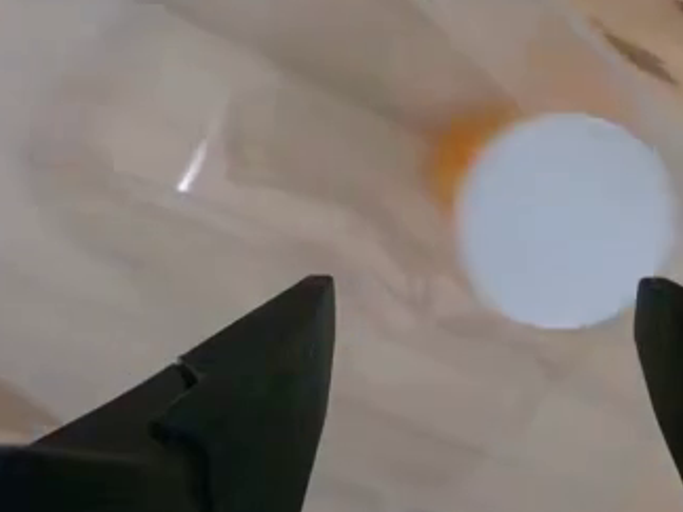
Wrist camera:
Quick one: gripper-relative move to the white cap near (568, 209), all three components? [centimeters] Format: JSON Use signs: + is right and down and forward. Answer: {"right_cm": 1.7, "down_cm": -0.3, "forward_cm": 3.3}
